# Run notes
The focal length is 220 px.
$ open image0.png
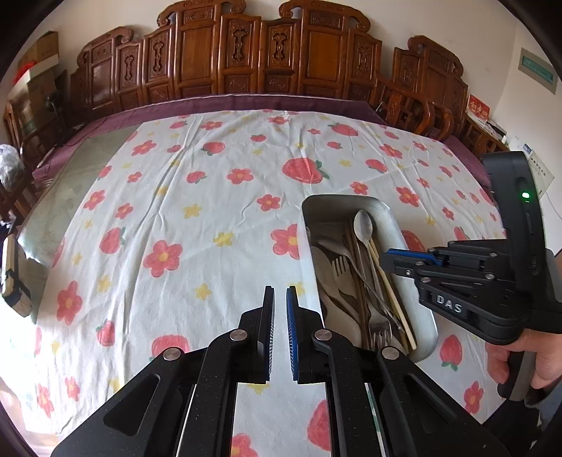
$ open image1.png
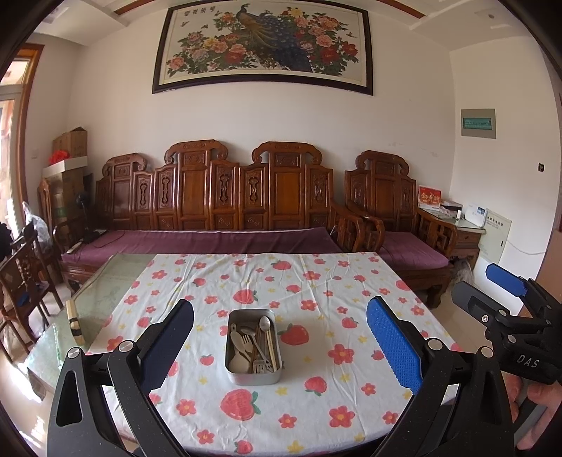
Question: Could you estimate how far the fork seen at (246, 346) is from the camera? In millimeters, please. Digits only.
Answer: 495

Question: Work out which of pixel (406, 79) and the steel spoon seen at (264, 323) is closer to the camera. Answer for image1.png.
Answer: steel spoon seen at (264, 323)

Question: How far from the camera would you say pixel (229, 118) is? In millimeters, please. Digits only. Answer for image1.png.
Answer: 1425

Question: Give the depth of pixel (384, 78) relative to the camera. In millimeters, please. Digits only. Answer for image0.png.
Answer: 857

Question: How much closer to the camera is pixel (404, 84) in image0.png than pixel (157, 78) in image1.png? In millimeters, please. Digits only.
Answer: 262

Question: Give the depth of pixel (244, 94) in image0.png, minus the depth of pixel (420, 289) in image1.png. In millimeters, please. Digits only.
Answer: -363

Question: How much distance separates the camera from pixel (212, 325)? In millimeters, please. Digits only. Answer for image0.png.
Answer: 210

